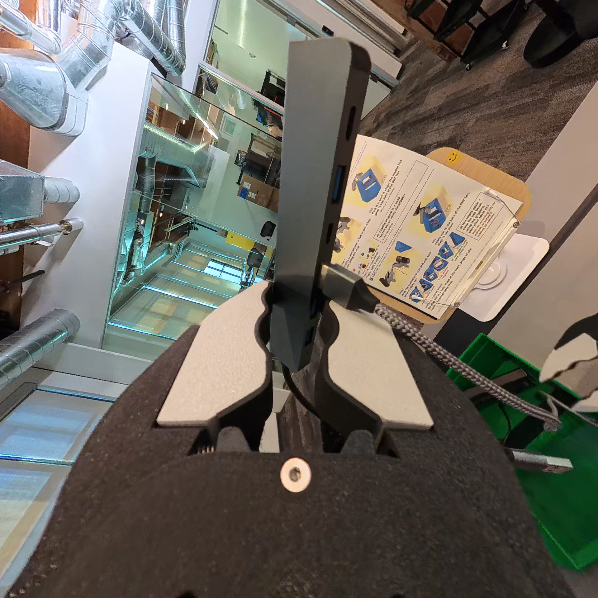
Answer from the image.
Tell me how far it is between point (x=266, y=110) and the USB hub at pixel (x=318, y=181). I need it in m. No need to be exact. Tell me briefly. Around 5.0 meters, point to point.
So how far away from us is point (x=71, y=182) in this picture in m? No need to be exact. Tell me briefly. Close to 2.2 meters.
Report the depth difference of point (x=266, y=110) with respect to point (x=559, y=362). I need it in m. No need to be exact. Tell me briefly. by 3.7 meters
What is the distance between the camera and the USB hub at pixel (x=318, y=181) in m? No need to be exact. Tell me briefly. Looks like 0.1 meters.
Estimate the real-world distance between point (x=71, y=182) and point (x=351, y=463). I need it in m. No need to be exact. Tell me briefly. Best guess: 3.2 meters.
